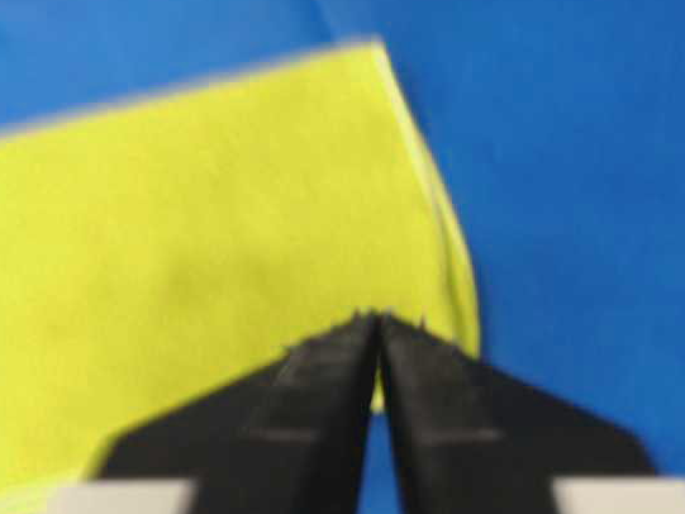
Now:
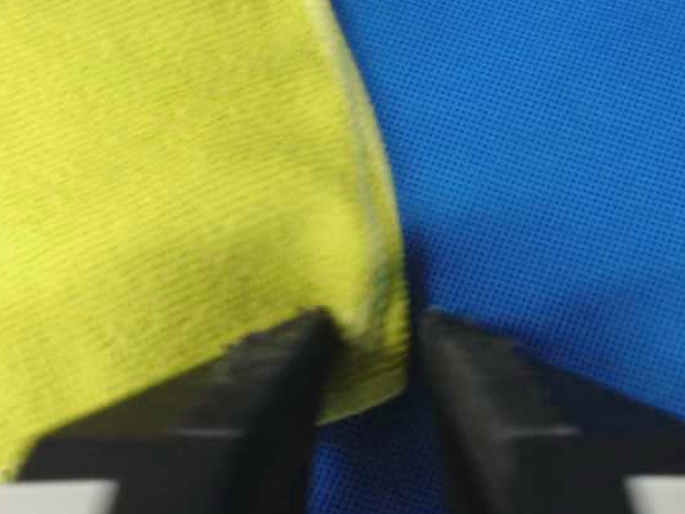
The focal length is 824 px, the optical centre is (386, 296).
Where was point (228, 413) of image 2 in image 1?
on the gripper
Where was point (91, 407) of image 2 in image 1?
on the gripper
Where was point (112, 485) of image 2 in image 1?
on the gripper
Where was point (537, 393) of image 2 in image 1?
on the gripper
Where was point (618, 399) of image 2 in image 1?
on the gripper
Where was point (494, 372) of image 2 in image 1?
on the gripper
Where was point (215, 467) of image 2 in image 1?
on the gripper
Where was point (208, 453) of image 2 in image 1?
on the gripper
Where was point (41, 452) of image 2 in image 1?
on the gripper
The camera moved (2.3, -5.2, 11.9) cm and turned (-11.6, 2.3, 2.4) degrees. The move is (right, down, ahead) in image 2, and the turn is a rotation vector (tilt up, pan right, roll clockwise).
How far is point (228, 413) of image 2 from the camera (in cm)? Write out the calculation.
Match in image 1: it moves with the camera, so can't triangulate
Depth ≈ 9.9 cm
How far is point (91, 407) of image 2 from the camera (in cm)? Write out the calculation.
Match in image 1: it moves with the camera, so can't triangulate
Depth ≈ 9.2 cm
